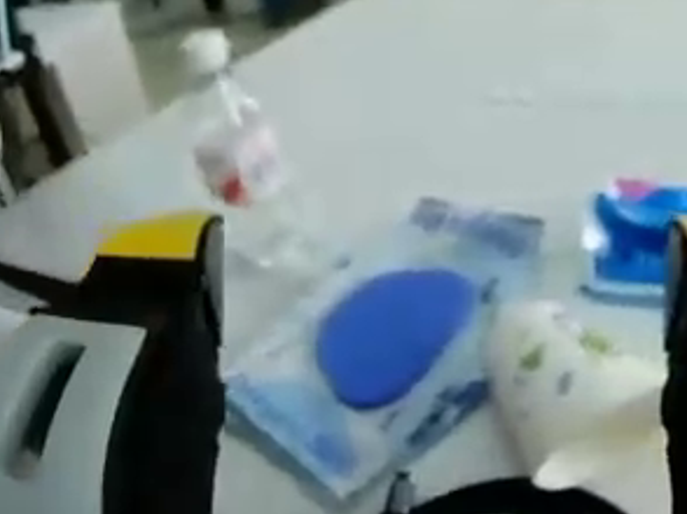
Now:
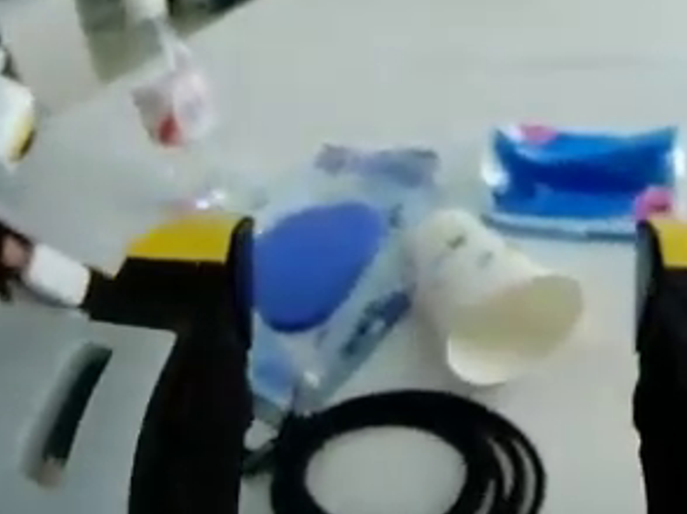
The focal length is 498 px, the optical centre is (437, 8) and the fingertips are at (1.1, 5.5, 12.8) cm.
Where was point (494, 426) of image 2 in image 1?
[602, 513]
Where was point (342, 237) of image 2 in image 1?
[426, 308]
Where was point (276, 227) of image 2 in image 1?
[355, 292]
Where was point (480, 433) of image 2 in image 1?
out of view
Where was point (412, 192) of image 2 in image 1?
[511, 263]
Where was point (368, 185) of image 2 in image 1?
[462, 250]
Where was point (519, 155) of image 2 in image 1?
[621, 217]
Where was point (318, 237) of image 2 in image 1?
[400, 306]
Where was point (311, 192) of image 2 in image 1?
[399, 255]
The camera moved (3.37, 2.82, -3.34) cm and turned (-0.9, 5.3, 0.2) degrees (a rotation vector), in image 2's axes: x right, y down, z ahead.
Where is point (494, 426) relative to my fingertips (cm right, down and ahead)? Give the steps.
In image 1: (602, 513)
Lens distortion: too large to triangulate
Estimated depth ~ 15.6 cm
Right of the camera ~ 2.4 cm
Down from the camera ~ 18.0 cm
From the fingertips = (right, down, depth) - fingertips = (2.4, 18.0, 15.6) - (1.1, 5.5, 12.8) = (1.3, 12.5, 2.8) cm
Between the fingers? no
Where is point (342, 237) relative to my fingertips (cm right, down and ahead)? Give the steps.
In image 1: (426, 308)
Lens distortion: too large to triangulate
Estimated depth ~ 29.1 cm
Right of the camera ~ -6.1 cm
Down from the camera ~ 14.7 cm
From the fingertips = (right, down, depth) - fingertips = (-6.1, 14.7, 29.1) - (1.1, 5.5, 12.8) = (-7.2, 9.2, 16.3) cm
Between the fingers? no
